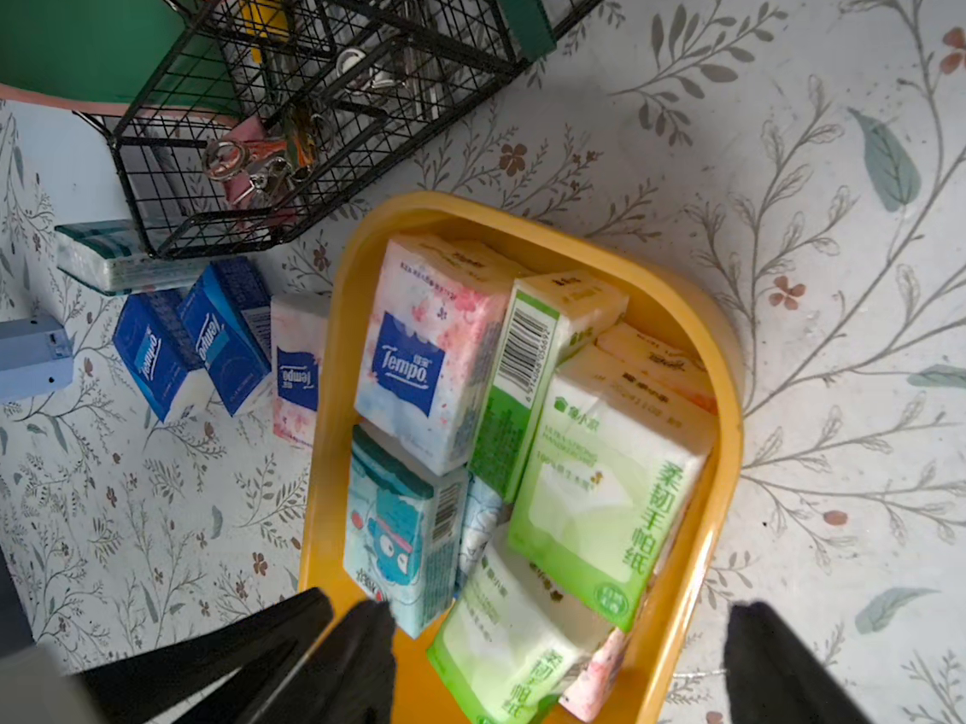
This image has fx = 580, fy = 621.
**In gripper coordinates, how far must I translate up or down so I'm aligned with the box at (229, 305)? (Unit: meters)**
You'd move 0.065 meters down.

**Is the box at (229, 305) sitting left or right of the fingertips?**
Going by the photo, left.

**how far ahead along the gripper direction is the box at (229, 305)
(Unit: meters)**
Something like 0.240 meters.

